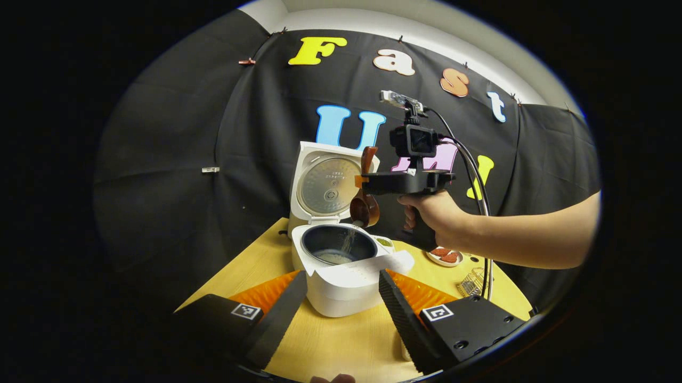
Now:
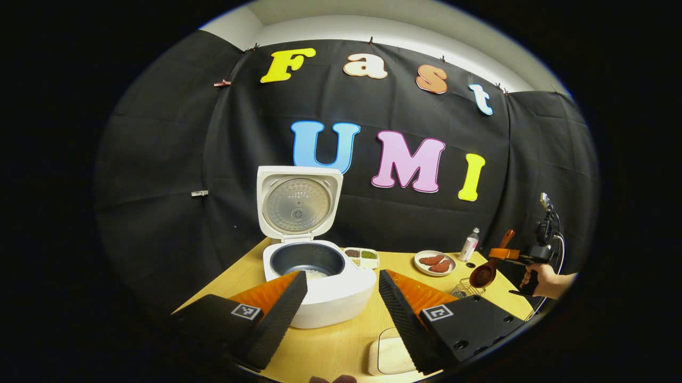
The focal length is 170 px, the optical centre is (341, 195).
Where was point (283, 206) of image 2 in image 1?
[317, 185]
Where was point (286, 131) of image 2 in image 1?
[311, 114]
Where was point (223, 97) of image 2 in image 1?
[246, 74]
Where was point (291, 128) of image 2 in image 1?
[317, 112]
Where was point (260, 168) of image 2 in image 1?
[302, 143]
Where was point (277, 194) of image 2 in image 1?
[315, 173]
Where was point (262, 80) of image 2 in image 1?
[290, 61]
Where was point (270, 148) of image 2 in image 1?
[292, 129]
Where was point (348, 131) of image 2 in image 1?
[374, 120]
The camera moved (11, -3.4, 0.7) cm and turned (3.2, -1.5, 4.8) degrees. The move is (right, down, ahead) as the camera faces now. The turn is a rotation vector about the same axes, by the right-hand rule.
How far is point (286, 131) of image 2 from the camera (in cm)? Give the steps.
Match in image 1: (311, 114)
Lens distortion: too large to triangulate
Depth by eye ≈ 73.4 cm
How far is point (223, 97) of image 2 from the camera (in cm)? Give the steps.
Match in image 1: (246, 74)
Lens distortion: too large to triangulate
Depth by eye ≈ 65.2 cm
